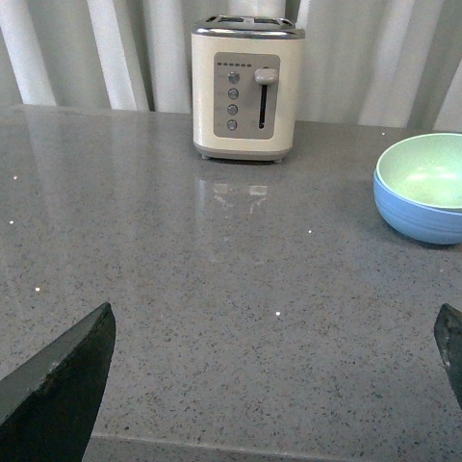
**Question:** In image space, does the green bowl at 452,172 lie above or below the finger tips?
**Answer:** The green bowl at 452,172 appears above the finger tips in the camera image.

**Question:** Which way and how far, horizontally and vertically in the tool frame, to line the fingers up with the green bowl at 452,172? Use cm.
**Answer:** Shift 24.1 cm right and 8.6 cm down.

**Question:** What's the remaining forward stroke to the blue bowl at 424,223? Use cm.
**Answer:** Around 25.5 cm forward.

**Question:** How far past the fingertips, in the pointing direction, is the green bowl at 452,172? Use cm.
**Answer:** About 33.7 cm along the axis.

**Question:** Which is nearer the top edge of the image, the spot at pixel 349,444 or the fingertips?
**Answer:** The fingertips are nearer the top of the image than the spot at pixel 349,444.

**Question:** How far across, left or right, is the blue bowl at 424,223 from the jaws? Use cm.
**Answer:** About 17.8 cm right.

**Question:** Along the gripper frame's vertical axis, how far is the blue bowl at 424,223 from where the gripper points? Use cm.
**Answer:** Move 10.8 cm down.

